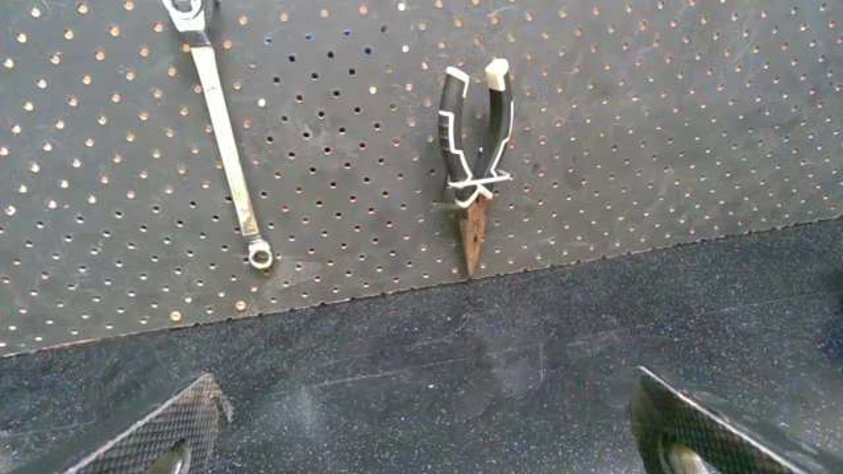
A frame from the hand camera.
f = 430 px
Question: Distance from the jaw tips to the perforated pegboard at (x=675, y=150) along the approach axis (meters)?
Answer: ~0.301 m.

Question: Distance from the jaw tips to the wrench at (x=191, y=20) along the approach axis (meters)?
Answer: ~0.201 m.

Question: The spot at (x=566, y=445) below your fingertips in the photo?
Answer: Yes.

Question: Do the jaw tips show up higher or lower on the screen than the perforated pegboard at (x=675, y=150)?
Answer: Lower.

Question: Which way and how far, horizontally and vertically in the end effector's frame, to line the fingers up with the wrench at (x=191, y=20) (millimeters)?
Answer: 143 mm left; 78 mm up.

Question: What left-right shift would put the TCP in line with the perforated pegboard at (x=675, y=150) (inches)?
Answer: 8.1 in right.

